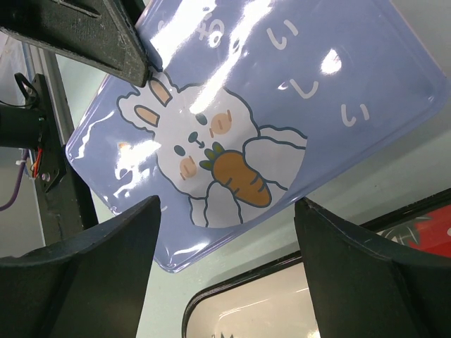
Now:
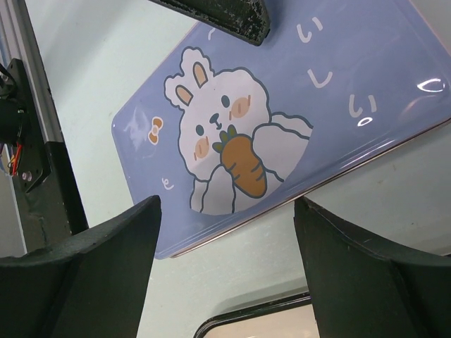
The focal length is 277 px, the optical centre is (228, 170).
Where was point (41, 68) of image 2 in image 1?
[59, 80]
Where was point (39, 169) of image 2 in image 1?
[56, 169]
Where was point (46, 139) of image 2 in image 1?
[63, 143]
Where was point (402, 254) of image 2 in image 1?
on the gripper
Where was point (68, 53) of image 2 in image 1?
[81, 64]
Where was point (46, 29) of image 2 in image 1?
hidden
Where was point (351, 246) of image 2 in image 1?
on the gripper
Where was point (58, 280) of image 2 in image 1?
on the gripper
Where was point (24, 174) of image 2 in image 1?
[43, 175]
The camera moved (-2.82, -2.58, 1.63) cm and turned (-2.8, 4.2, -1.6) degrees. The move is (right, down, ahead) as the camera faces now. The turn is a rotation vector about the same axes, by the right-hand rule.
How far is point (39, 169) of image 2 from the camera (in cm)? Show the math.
In image 1: (56, 169)
Lens distortion: small
Without the rotation = (56, 169) rotated by (2.8, -4.2, 1.6) degrees = (26, 150)
Disparity in y = 150 − 169 = -19 px
Pixels from centre = 150 − 170 = -20 px
Depth = (focal length × move down − pixels from centre × move ahead) ÷ disparity = (277 × (-2.58) − (-20) × 1.63) ÷ (-19) = (-714.66 − (-32.6)) ÷ (-19) = -682.06 ÷ (-19) = 35.9 cm
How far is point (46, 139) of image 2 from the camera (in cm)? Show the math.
In image 1: (63, 143)
Lens distortion: small
Without the rotation = (63, 143) rotated by (2.8, -4.2, 1.6) degrees = (34, 122)
Disparity in y = 122 − 139 = -17 px
Pixels from centre = 122 − 170 = -48 px
Depth = (focal length × move down − pixels from centre × move ahead) ÷ disparity = (277 × (-2.58) − (-48) × 1.63) ÷ (-17) = (-714.66 − (-78.24)) ÷ (-17) = -636.42 ÷ (-17) = 37.4 cm
